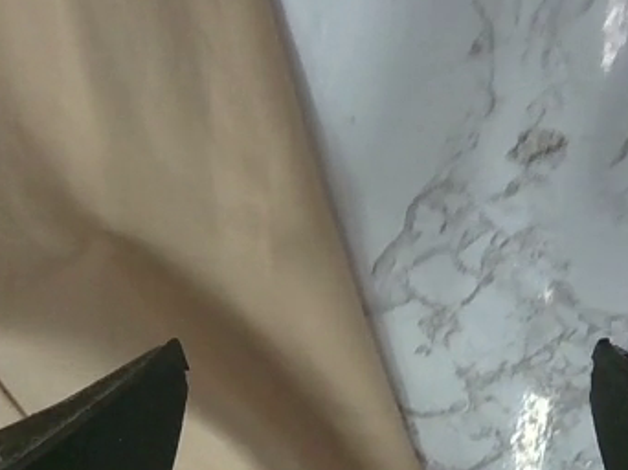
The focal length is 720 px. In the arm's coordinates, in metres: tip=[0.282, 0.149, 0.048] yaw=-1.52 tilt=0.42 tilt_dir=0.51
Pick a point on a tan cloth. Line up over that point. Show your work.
Tan cloth: at (65, 179)
Where the gripper would land: (416, 274)
Offset right in the image ≈ -0.091 m
Offset up in the image ≈ 0.022 m
Image right, in the arm's axes = (cos(yaw), sin(yaw)) = (cos(-1.52), sin(-1.52)) = (0.051, -0.999)
Image up, in the arm's axes = (-sin(yaw), cos(yaw)) = (0.999, 0.051)
Move = offset right × image right + offset up × image up = -0.091 × (0.051, -0.999) + 0.022 × (0.999, 0.051) = (0.017, 0.092) m
Target = tip + move = (0.282, 0.149) + (0.017, 0.092) = (0.299, 0.241) m
Distance to move = √(0.017² + 0.092²) = 0.094 m
Lined up already (within 0.02 m)? 0.094 ≥ 0.02, so no
